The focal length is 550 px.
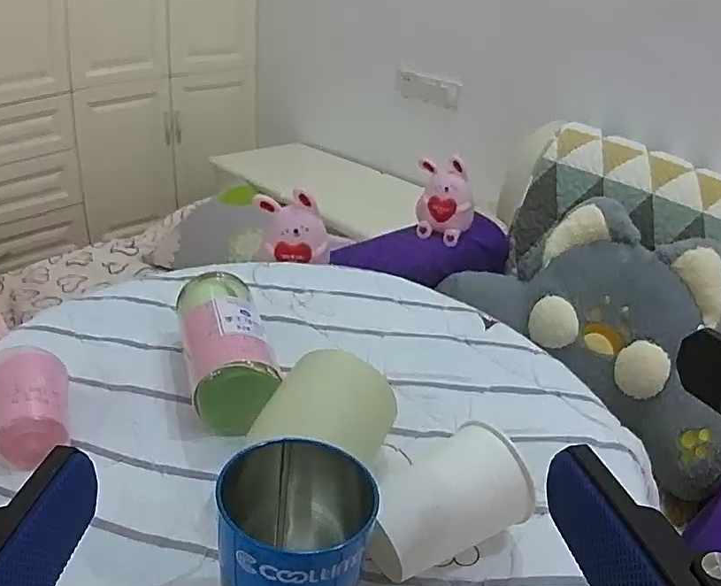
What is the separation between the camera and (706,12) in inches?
33.40

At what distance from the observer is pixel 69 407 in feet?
1.222

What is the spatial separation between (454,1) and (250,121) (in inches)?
44.71

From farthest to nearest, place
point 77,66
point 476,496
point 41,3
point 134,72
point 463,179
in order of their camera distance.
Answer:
point 134,72 → point 77,66 → point 41,3 → point 463,179 → point 476,496

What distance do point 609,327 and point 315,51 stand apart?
1.444 metres

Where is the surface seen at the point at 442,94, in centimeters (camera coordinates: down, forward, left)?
(-55.7, 145.8, -23.7)

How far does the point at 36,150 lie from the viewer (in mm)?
1641

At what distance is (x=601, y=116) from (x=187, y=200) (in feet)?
5.334

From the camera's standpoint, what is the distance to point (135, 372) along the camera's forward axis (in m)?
0.418

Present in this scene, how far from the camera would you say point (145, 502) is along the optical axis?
0.308m

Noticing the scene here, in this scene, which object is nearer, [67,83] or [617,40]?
[617,40]

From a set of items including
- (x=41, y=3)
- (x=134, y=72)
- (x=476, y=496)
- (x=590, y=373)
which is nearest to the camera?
(x=476, y=496)

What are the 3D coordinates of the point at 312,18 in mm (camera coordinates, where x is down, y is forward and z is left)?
(-970, 1753, 155)

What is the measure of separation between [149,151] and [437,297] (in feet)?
5.675

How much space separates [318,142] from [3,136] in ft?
3.758

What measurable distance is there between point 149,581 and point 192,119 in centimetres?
202.5

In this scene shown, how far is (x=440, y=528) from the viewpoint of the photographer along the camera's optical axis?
263 millimetres

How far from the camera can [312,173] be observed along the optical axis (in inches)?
66.71

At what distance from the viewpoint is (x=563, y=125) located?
1.112m

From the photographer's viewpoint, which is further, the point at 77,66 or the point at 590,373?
the point at 77,66

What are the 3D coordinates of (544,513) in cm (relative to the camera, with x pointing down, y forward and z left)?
(14.2, 32.1, -12.1)

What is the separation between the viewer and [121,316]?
1.590 feet

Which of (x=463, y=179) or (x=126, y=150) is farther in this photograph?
(x=126, y=150)
